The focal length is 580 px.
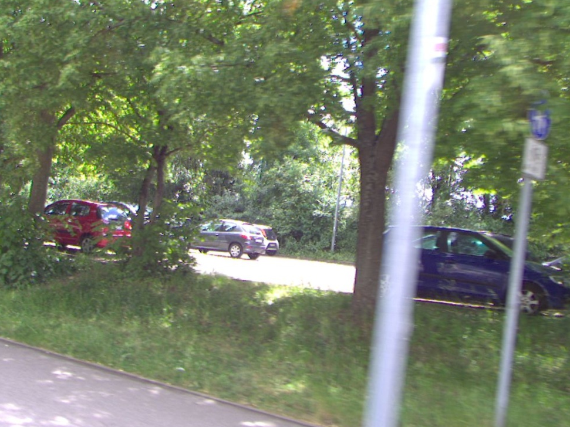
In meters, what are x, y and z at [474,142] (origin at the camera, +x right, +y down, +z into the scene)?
(1.73, -0.61, 5.60)

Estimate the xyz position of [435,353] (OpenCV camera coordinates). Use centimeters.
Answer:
(194, 176, 763)

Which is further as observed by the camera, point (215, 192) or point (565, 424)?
point (215, 192)

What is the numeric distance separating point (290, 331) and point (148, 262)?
4.45 m

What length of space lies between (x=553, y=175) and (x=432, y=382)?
228 cm

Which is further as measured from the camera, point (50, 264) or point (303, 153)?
point (303, 153)

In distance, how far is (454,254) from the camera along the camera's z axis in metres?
11.2

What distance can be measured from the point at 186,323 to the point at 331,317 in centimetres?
224

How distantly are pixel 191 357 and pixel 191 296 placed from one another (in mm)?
3460

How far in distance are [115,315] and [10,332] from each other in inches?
80.4

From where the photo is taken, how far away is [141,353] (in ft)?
22.3

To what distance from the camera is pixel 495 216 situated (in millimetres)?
29178

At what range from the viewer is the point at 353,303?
8.88 metres

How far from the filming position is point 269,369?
22.8 ft

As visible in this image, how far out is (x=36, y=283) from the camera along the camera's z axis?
11.4 m

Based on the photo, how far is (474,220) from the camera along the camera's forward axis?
2676 centimetres

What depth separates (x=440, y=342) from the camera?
786 centimetres

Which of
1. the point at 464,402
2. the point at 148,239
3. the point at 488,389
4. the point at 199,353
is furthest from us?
the point at 148,239

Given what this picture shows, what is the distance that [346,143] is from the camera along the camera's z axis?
887 cm

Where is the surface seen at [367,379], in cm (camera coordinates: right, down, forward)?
(94, 185, 667)

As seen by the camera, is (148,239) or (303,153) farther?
(303,153)

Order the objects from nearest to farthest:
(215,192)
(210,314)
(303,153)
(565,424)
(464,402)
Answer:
(565,424)
(464,402)
(210,314)
(303,153)
(215,192)

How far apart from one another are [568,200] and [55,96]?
596 centimetres
